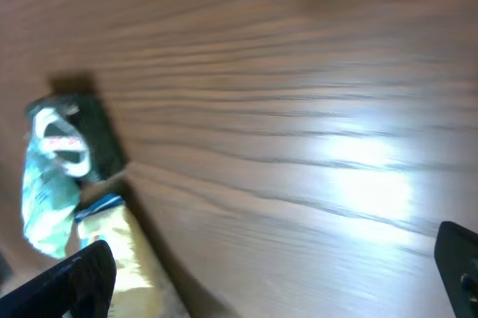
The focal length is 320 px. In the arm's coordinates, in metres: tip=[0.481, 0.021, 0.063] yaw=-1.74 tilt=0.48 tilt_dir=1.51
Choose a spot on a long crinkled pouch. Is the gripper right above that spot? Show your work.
Long crinkled pouch: at (49, 188)
Spot straight below the gripper: (335, 150)
Gap right in the image ≈ -0.240 m
Gap up in the image ≈ -0.089 m
Image right, in the arm's axes = (cos(yaw), sin(yaw)) = (cos(-1.74), sin(-1.74)) = (-0.168, -0.986)
Image up, in the arm's axes = (-sin(yaw), cos(yaw)) = (0.986, -0.168)
Move = gap right * image right + gap up * image up = -0.240 * (-0.168, -0.986) + (-0.089) * (0.986, -0.168) = (-0.047, 0.252) m
New position = tip + move = (0.481, 0.021) + (-0.047, 0.252) = (0.434, 0.273) m
Length of the move = sqrt((-0.047)^2 + 0.252^2) = 0.256 m
Lined up (within 0.02 m)? 0.256 >= 0.02, so no
